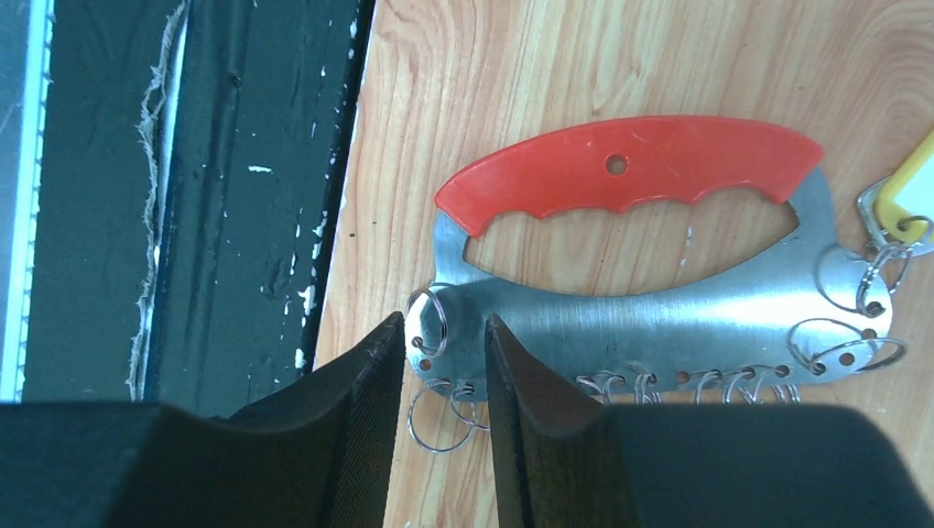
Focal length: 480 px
**Which is nearer the fingertip pads, the yellow-tagged key @ x=911, y=204 or the black base rail @ x=165, y=198?
Options: the yellow-tagged key | the black base rail**
the black base rail

